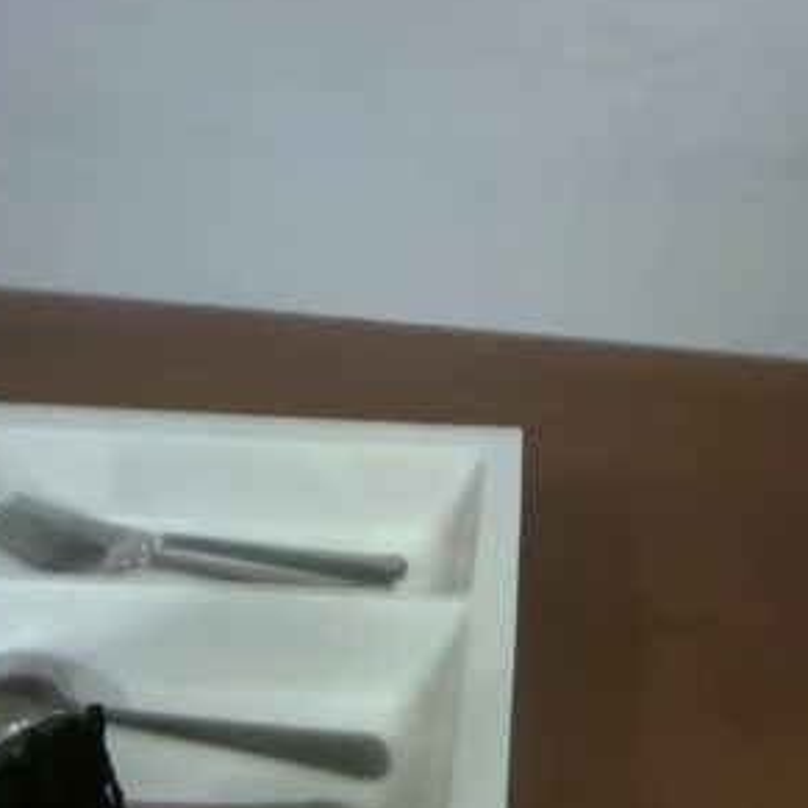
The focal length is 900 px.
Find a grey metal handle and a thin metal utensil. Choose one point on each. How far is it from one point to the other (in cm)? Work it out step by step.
Grey metal handle: pixel (348, 753), depth ~ 34.3 cm
Thin metal utensil: pixel (56, 537), depth ~ 43.0 cm
Difference in the image plane ~ 17.4 cm
Depth difference = 43.0 - 34.3 = 8.7 cm
Distance = sqrt(difference in the image plane**2 + depth difference**2) = sqrt(17.4**2 + 8.7**2) = 19.5 cm
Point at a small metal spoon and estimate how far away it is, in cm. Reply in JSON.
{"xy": [20, 695], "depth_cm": 35.1}
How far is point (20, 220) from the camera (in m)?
0.630
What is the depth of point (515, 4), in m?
0.525
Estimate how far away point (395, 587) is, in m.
0.425
